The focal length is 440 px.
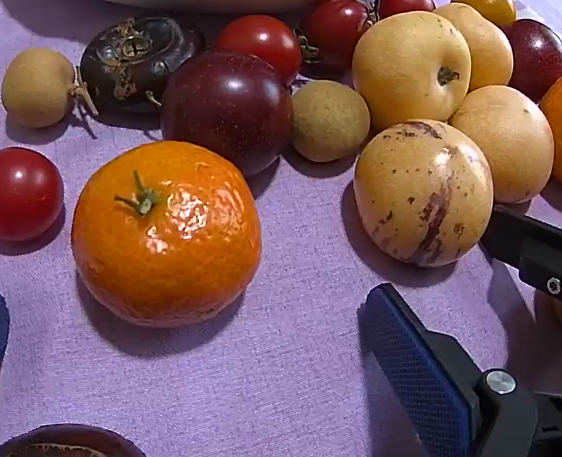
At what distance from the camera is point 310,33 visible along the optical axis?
0.156 meters

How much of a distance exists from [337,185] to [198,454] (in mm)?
94

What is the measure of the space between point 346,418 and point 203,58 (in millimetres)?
108

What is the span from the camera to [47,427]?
0.266ft

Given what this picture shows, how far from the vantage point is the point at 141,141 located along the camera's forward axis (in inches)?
5.58

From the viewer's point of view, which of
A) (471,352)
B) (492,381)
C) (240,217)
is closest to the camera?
(492,381)

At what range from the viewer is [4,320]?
0.327 ft

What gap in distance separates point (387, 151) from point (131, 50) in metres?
0.091

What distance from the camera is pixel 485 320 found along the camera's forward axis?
0.132 metres

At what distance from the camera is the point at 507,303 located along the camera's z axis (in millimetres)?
137

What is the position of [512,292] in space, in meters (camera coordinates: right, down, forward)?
(0.083, 0.025, 0.139)

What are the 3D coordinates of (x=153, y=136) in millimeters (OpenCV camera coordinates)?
(-44, -31, 143)

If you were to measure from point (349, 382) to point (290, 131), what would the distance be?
75 mm

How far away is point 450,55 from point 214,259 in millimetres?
106

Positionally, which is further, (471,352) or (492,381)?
(471,352)

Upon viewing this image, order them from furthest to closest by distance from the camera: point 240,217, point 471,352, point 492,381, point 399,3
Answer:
point 399,3, point 471,352, point 240,217, point 492,381

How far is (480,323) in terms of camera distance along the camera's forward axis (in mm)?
131

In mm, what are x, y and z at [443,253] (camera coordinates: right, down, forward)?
(46, 8, 119)

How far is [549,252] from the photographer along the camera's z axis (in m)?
0.117

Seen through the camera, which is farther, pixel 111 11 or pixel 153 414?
pixel 111 11

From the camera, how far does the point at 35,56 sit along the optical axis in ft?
0.393

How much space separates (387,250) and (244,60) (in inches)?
2.72
